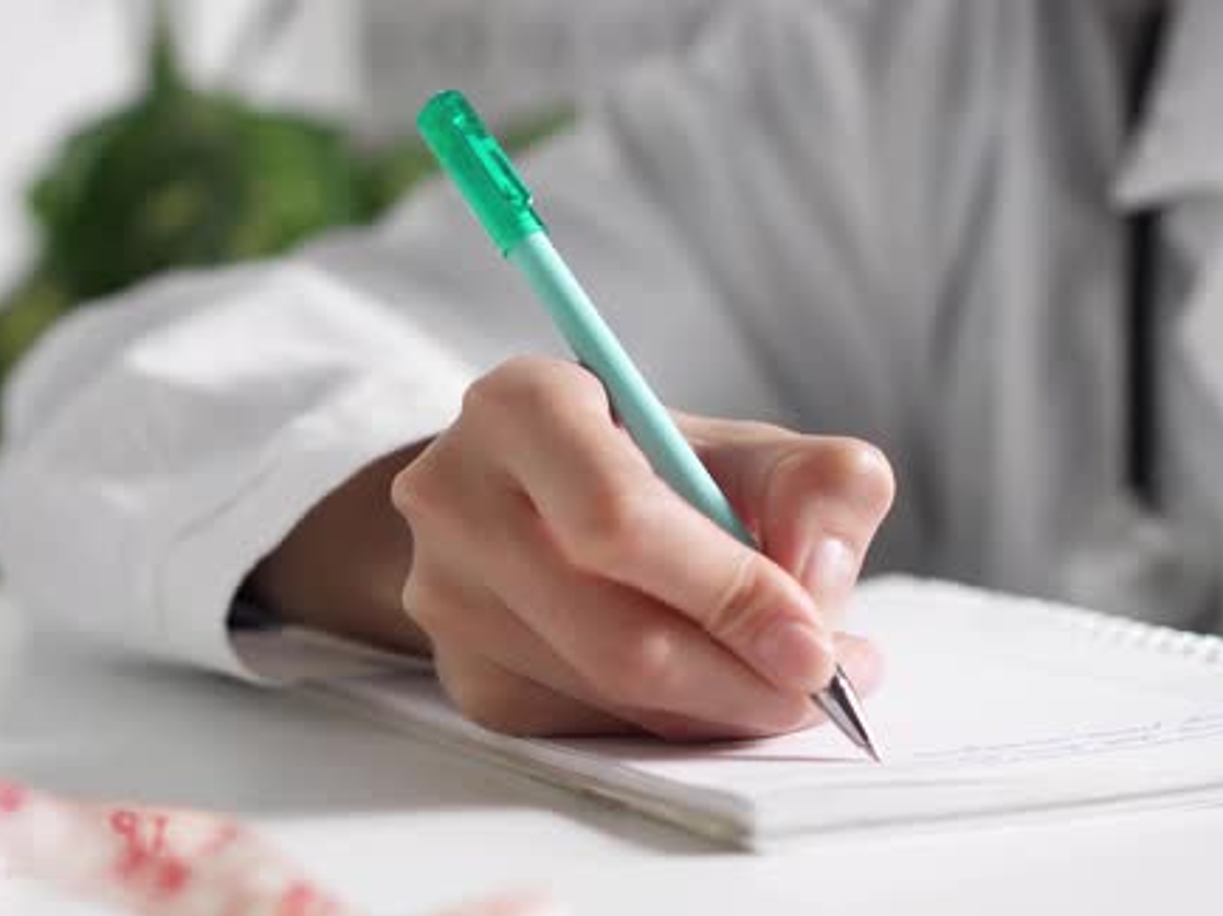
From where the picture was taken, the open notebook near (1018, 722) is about fifty-four centimetres away.
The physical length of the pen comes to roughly fourteen centimetres.
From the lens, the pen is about fifty-four centimetres away.
